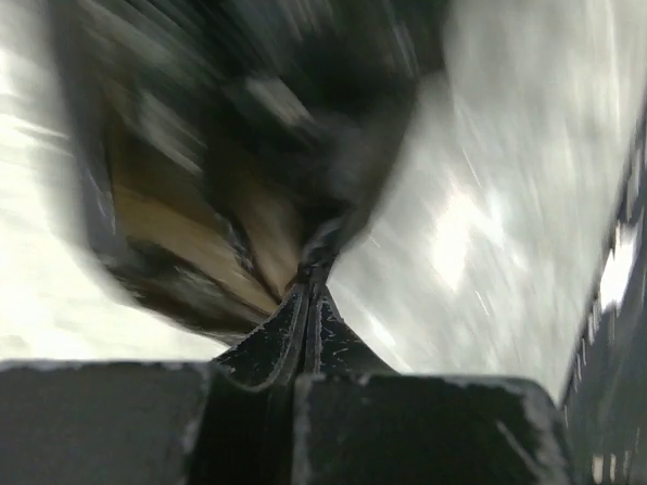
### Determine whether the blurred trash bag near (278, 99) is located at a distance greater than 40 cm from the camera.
Nope

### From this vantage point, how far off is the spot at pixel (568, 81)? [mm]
171 mm

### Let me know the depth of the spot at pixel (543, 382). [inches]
8.2 in

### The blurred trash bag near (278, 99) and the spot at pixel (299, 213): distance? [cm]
5.0 cm

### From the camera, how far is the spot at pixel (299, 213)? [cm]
19.3 cm

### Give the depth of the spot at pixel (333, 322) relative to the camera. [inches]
4.1 in

